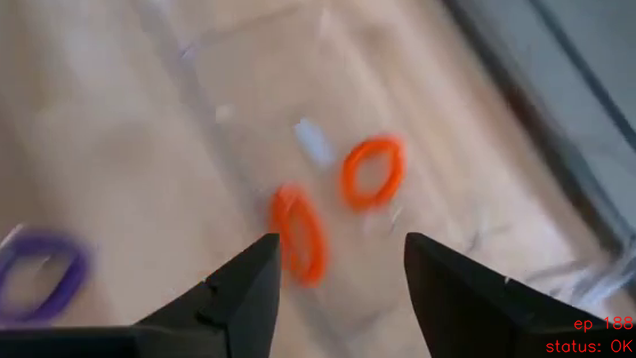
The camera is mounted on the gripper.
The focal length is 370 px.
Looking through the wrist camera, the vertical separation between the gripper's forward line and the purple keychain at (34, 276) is 6.6 centimeters down.
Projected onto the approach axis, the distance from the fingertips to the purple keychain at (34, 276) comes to 8.1 centimeters.
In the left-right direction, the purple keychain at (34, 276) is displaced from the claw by 16.8 centimeters to the left.
